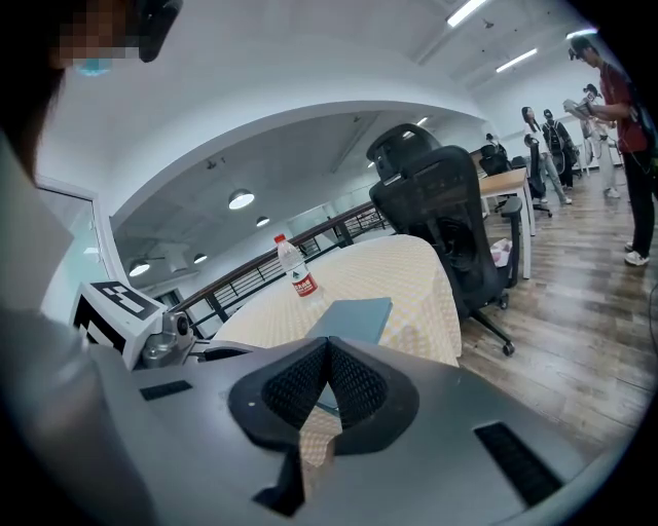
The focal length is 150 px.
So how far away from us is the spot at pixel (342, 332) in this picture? Estimated at 25.3 centimetres.
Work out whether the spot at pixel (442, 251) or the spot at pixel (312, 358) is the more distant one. The spot at pixel (442, 251) is the more distant one.
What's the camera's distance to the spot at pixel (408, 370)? Maybe 5.7 centimetres.
